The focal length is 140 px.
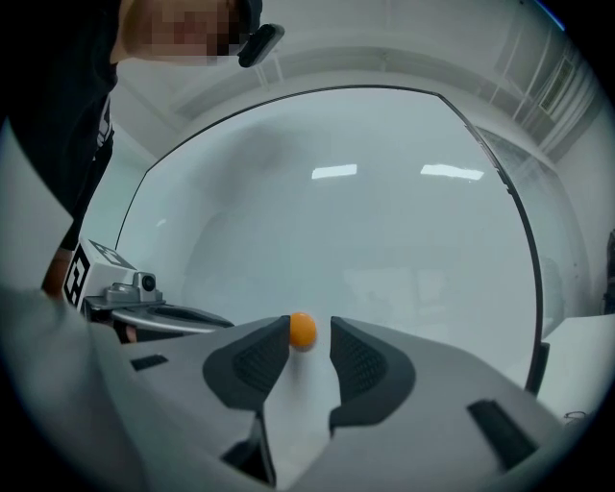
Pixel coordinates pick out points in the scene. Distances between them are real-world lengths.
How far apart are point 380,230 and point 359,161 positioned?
100mm

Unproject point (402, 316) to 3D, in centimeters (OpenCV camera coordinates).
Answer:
(8.7, 6.6, 11.4)

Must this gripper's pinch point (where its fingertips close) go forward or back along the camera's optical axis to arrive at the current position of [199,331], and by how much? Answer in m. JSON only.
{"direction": "back", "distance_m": 0.023}

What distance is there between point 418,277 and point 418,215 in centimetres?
6.7

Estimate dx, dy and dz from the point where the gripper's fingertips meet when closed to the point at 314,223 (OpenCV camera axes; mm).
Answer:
(14, -78, 52)

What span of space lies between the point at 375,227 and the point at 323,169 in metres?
0.102

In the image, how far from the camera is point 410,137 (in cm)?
16.7

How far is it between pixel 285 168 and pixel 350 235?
0.135 m

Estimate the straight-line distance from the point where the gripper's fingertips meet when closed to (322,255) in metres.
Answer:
0.063

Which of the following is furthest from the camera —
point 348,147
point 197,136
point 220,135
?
point 197,136

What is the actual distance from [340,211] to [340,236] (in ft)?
0.096

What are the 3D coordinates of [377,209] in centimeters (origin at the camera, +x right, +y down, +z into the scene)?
(7.5, -4.0, 14.7)

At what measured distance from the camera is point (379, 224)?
0.142 m

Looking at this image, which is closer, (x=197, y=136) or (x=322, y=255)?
(x=322, y=255)

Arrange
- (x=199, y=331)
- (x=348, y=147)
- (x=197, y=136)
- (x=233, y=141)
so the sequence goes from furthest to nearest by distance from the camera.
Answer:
(x=197, y=136) → (x=233, y=141) → (x=348, y=147) → (x=199, y=331)

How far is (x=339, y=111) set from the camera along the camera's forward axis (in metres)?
0.216

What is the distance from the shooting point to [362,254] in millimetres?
138

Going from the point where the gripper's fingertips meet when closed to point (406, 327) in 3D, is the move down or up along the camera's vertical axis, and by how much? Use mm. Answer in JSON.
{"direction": "down", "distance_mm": 23}

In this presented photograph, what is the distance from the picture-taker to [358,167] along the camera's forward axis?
0.550ft

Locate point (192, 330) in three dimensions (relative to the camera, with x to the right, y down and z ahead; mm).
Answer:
(-87, 63, 82)

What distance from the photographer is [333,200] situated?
0.529 feet

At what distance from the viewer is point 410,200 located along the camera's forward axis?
5.57 inches

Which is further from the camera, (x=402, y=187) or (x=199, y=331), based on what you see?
(x=402, y=187)

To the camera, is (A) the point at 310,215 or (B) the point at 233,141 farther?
(B) the point at 233,141

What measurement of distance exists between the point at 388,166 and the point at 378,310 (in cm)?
17.2

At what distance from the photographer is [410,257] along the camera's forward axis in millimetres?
126

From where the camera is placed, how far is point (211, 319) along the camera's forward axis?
115 mm
